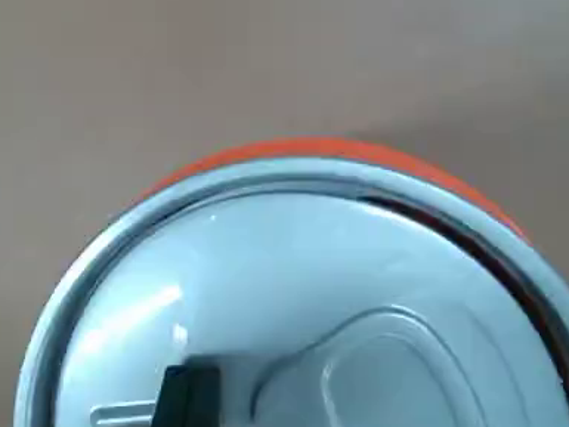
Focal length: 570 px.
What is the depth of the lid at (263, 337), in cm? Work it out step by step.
True size: about 12.5 cm
Opposite edges: (85, 305), (564, 392)
Apparent size = sqrt((564 - 85)^2 + (392 - 305)^2) = 487 px
Depth = focal length * true size / apparent size = 570 * 12.5 / 487 = 14.6 cm
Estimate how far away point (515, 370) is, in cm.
14.2
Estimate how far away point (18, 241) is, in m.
0.387
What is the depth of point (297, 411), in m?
0.150
